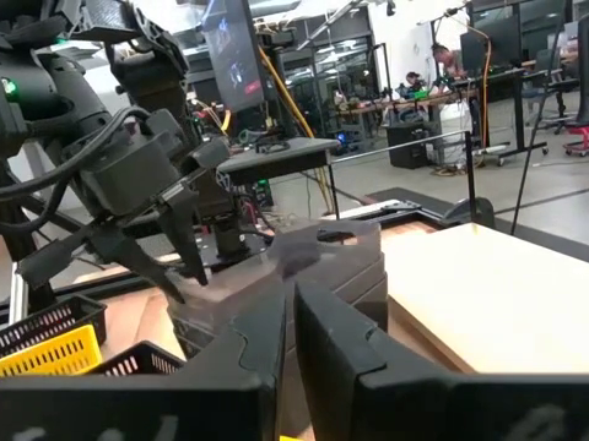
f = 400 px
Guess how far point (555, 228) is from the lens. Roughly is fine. 2.49 m
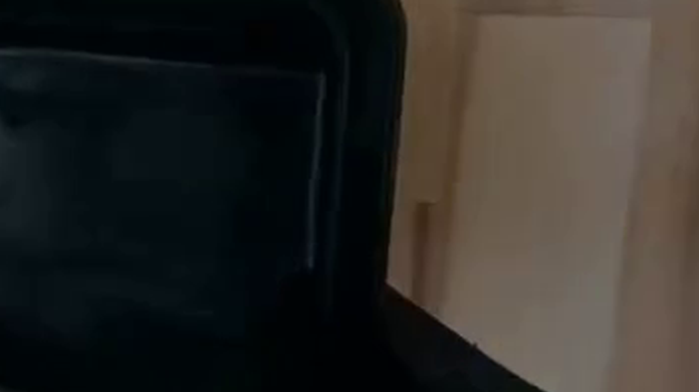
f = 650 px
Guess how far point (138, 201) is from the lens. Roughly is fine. 0.15 m
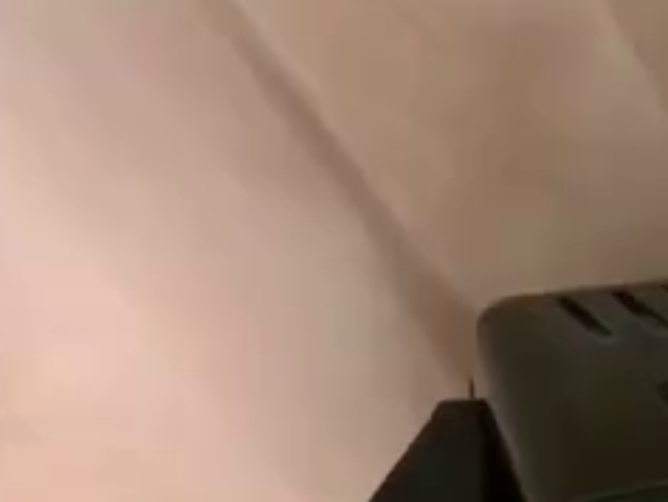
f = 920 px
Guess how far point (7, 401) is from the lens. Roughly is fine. 0.16 m
